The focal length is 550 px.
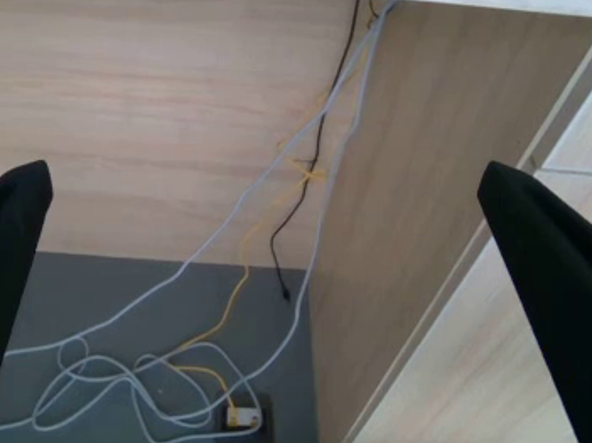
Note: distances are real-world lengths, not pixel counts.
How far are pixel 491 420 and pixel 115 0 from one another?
83.2 cm

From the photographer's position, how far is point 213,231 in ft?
4.05

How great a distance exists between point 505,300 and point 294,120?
53.4 centimetres

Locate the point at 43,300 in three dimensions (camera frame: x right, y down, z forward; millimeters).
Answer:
(-548, 174, 1175)

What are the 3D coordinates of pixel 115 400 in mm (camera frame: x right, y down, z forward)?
(-355, 351, 1086)

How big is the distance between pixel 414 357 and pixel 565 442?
383mm

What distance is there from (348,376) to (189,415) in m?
0.35

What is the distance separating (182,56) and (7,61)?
0.978 ft

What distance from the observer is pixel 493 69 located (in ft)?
1.80

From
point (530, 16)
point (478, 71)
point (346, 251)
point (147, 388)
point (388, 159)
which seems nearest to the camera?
point (530, 16)

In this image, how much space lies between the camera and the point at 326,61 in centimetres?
93.8

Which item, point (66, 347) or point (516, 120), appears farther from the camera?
point (66, 347)

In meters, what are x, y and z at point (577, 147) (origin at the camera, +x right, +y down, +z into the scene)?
(0.212, -0.057, 0.457)

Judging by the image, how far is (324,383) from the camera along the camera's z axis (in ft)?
3.58

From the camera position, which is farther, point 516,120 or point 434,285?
point 434,285

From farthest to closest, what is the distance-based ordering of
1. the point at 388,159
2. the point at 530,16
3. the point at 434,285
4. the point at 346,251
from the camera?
the point at 346,251
the point at 388,159
the point at 434,285
the point at 530,16

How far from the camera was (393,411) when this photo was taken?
0.82m

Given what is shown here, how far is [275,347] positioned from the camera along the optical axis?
3.956 feet

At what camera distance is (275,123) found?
1029mm

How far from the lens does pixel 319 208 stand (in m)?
1.18

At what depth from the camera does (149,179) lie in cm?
110.9

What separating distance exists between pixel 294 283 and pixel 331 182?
28.9 centimetres

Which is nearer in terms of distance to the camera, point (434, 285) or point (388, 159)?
point (434, 285)
